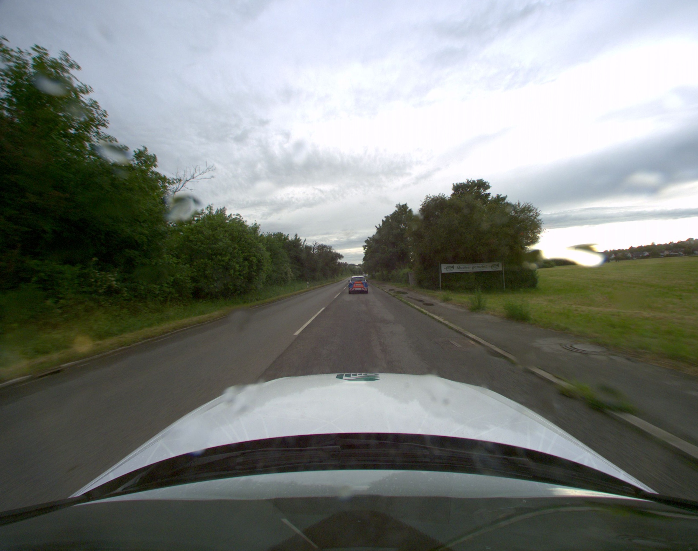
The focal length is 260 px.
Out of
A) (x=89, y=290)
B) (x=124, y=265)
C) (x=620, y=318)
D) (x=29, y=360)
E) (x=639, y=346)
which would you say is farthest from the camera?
(x=124, y=265)

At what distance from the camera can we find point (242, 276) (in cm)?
1805

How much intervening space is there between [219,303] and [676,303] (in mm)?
24243

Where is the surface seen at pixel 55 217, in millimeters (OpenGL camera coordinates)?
(-11405, 2121, -9966)

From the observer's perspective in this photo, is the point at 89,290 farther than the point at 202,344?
Yes

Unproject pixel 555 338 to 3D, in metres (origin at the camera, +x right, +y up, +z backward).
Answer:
(4.31, -1.37, -5.58)

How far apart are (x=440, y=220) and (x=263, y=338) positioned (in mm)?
16594

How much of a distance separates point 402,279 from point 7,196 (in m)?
33.5

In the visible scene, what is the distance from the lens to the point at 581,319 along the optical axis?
23.5ft

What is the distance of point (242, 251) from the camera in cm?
1787

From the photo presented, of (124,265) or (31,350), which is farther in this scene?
(124,265)

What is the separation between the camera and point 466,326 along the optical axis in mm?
7440

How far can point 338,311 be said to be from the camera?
1171cm

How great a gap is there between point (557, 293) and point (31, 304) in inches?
974

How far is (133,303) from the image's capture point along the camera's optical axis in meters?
11.3

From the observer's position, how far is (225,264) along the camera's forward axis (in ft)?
53.8

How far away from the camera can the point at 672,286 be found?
57.4 ft

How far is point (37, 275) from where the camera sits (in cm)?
810

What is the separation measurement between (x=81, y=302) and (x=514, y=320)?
577 inches

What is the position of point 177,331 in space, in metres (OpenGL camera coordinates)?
(-5.86, -1.90, -8.67)

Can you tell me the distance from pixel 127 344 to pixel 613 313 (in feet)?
45.8

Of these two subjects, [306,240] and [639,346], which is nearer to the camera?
[639,346]

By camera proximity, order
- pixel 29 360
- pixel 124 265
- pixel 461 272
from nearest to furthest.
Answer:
pixel 29 360 < pixel 124 265 < pixel 461 272
